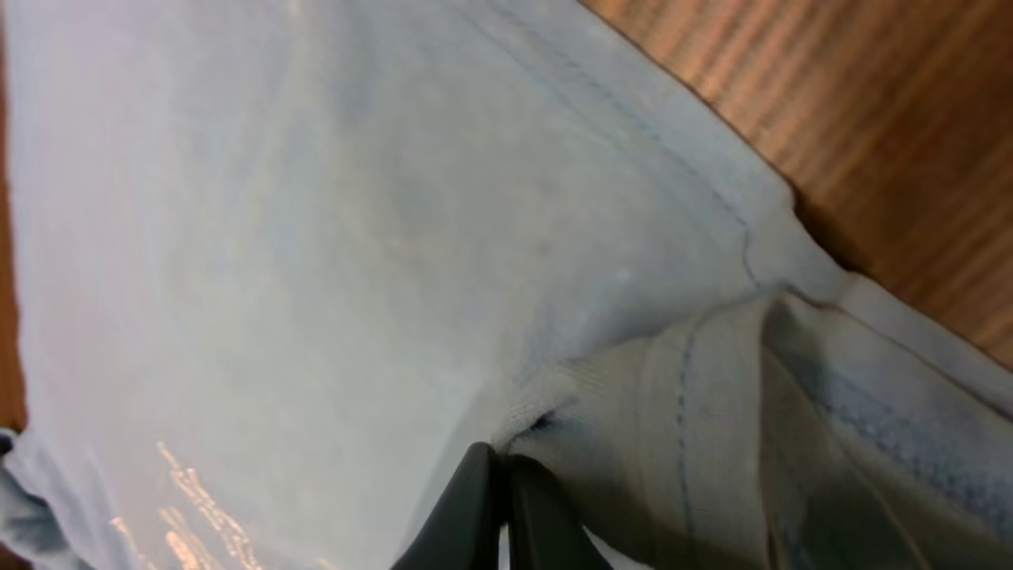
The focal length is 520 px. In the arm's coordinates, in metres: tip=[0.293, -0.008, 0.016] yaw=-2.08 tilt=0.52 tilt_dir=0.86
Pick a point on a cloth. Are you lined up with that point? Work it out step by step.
Cloth: at (368, 203)
Going straight down, the gripper lands at: (549, 415)
Error right in the image ≈ -0.052 m
Error up in the image ≈ 0.041 m
Image right, in the arm's axes = (cos(yaw), sin(yaw)) = (cos(-2.08), sin(-2.08)) = (-0.487, -0.873)
Image up, in the arm's axes = (-sin(yaw), cos(yaw)) = (0.873, -0.487)
Move = error right * image right + error up * image up = -0.052 * (-0.487, -0.873) + 0.041 * (0.873, -0.487) = (0.061, 0.025) m
Goal = tip + move = (0.293, -0.008) + (0.061, 0.025) = (0.354, 0.017) m
Distance to move = sqrt(0.061^2 + 0.025^2) = 0.066 m
Lined up (within 0.02 m)? 0.066 >= 0.02, so no
